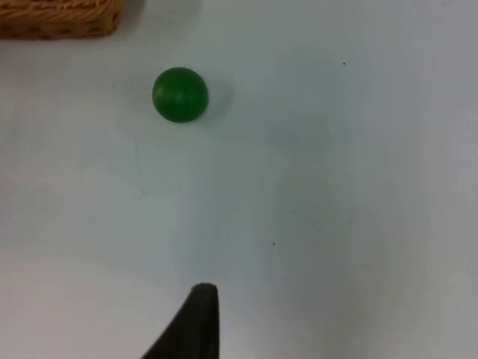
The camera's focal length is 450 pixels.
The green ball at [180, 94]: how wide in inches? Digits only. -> 1.7
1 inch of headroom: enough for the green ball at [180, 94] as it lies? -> nope
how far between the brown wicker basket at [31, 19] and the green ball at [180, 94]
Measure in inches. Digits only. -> 4.8
